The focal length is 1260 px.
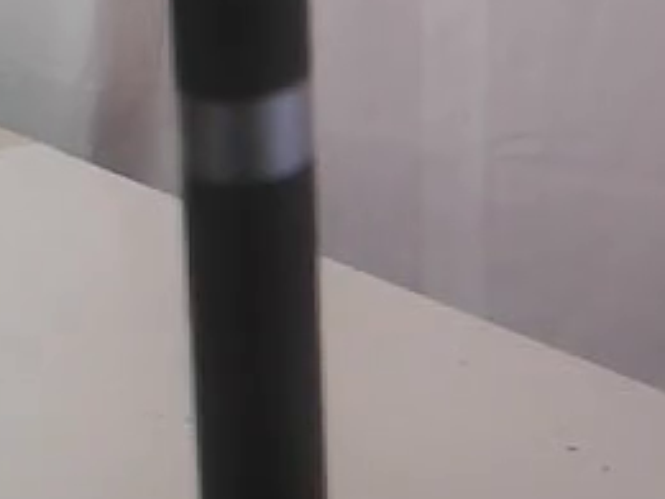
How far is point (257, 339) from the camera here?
3.61 inches

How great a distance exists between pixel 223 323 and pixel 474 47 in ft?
2.40

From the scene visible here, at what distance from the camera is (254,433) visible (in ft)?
0.31

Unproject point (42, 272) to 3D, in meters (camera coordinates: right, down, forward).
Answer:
(-0.187, 0.015, 0.801)

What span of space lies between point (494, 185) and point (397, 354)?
0.19m

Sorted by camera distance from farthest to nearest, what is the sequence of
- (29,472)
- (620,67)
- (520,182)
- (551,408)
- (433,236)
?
(433,236)
(520,182)
(620,67)
(551,408)
(29,472)

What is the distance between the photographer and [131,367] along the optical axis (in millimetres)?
659

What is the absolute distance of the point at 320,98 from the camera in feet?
3.11

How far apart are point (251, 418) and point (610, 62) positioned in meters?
0.66

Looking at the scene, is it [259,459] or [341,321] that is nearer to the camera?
[259,459]

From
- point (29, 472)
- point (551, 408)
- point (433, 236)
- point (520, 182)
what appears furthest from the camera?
point (433, 236)

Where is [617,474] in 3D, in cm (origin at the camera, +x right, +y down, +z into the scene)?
(12.2, 9.7, 54.8)

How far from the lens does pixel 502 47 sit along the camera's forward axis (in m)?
0.79

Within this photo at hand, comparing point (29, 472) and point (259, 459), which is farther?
point (29, 472)

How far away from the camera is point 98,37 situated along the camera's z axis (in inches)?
47.11

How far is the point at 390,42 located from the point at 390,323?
0.24 metres

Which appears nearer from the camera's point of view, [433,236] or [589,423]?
[589,423]

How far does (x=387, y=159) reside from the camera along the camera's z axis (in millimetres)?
902

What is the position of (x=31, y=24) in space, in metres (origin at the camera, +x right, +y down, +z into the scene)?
(-0.309, -0.231, 1.294)

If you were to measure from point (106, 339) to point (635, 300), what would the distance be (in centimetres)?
30.7

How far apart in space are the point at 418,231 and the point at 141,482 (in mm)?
397

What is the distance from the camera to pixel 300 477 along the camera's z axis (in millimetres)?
96

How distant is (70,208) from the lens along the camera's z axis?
3.079ft
